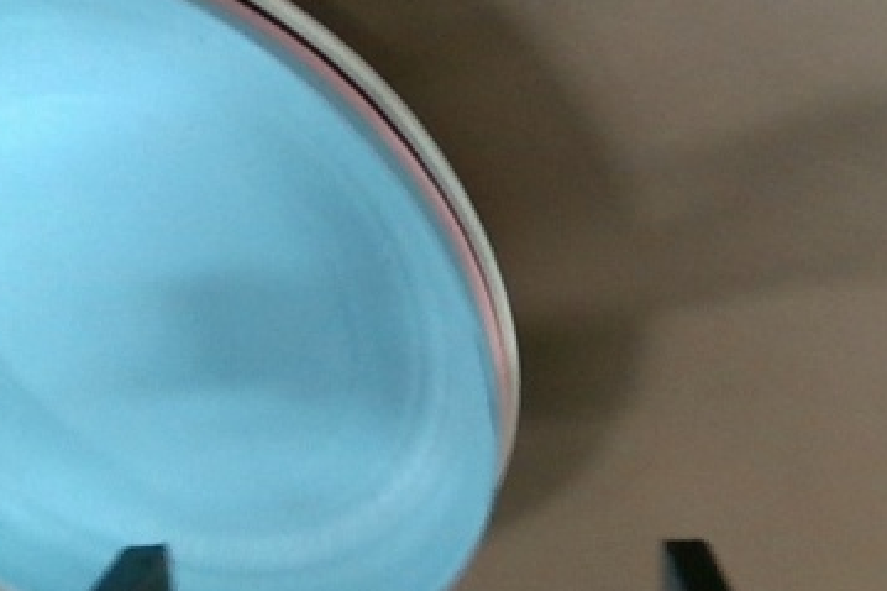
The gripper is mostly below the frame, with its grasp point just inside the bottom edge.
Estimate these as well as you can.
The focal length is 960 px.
- what sideways move puts the gripper in line with the blue plate at [77, 268] (cm)? Leave out the unit. Positive means left.
= +9.4
- How far does the arm still need to advance before the fingertips are even with the blue plate at [77, 268] (cm)? Leave out the unit.
= 9.0
